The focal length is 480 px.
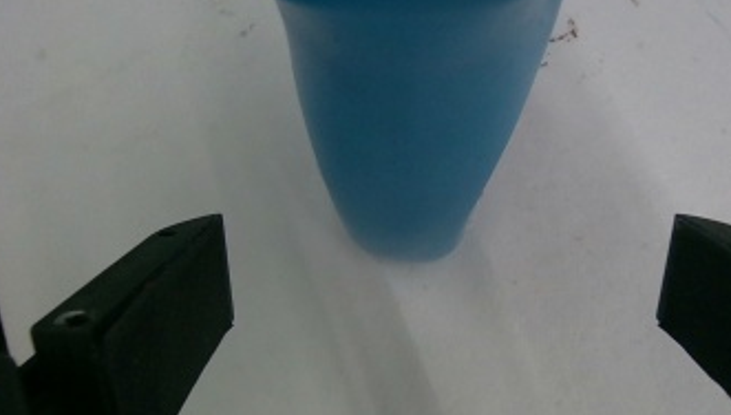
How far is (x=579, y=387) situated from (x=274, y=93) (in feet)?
0.52

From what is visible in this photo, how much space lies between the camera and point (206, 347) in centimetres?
8.8

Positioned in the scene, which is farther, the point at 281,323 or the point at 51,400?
the point at 281,323

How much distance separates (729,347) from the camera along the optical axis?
0.08 meters

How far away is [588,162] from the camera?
17.7 centimetres

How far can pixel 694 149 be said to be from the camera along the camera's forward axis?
0.17 m

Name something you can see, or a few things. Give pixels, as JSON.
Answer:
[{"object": "blue bottle", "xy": [409, 109]}]

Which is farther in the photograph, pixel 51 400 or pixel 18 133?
pixel 18 133

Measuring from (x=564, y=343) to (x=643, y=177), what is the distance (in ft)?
0.23

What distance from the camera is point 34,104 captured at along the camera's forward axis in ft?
0.68

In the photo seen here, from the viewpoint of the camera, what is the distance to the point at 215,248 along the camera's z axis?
0.304ft

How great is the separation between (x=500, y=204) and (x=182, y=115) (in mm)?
130

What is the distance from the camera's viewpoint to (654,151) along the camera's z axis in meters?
0.18

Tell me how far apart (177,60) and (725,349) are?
20.7cm

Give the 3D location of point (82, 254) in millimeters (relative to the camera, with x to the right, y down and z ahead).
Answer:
(-105, 18, 186)

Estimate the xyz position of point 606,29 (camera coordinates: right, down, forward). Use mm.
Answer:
(100, -74, 191)

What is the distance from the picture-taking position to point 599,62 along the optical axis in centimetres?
18.7

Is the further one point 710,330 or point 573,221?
point 573,221
